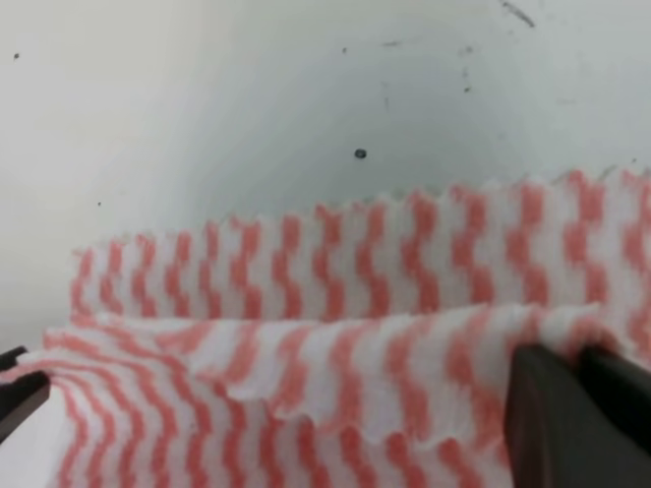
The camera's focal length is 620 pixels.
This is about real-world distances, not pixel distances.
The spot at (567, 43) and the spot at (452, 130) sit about 3.7 centimetres from each other.
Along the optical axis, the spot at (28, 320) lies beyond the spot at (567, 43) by 6.7 centimetres.
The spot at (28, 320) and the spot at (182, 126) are 9.5 centimetres apart.
